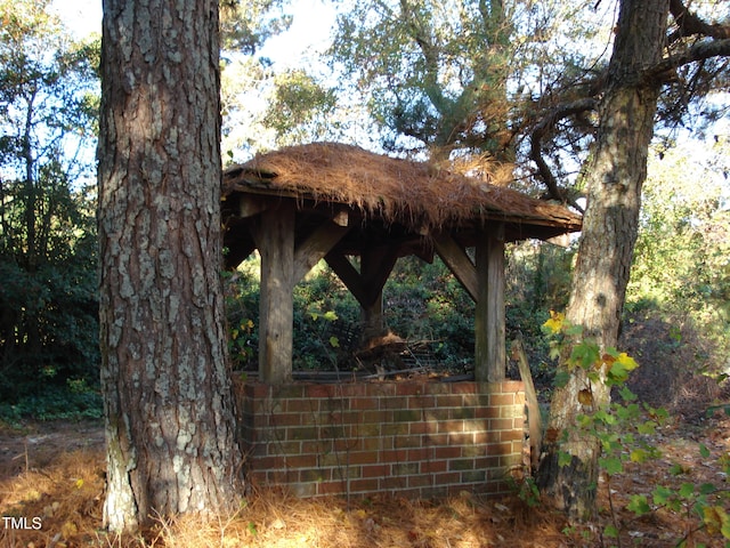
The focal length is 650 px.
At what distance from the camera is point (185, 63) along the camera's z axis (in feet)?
12.7

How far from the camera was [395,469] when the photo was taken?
5297mm

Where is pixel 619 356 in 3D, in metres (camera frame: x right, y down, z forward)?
(1.34, 0.43, 3.38)

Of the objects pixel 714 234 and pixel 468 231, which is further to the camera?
pixel 714 234

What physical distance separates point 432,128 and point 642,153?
6.01 m

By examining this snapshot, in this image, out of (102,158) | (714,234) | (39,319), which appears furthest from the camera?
(714,234)

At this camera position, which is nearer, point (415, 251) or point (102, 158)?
point (102, 158)

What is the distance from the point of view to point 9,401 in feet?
34.9

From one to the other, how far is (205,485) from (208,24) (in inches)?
111

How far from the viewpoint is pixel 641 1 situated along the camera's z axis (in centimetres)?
530

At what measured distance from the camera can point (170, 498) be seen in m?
3.76

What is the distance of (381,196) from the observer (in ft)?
16.1

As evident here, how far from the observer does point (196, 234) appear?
3.83 meters

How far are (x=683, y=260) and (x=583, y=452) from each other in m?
11.0

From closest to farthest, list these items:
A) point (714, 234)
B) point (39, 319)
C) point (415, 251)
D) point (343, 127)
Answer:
1. point (415, 251)
2. point (39, 319)
3. point (714, 234)
4. point (343, 127)

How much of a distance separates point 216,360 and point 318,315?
1.32m

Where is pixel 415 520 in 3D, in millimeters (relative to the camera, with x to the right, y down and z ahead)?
(382, 1848, 4855)

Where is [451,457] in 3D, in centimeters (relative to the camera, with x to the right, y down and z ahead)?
(74, 157, 555)

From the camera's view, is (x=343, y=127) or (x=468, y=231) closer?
(x=468, y=231)

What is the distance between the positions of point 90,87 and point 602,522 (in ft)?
38.4

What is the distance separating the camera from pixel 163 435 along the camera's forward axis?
3.73m

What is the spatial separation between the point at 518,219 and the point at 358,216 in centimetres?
138

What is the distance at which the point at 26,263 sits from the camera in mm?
11227
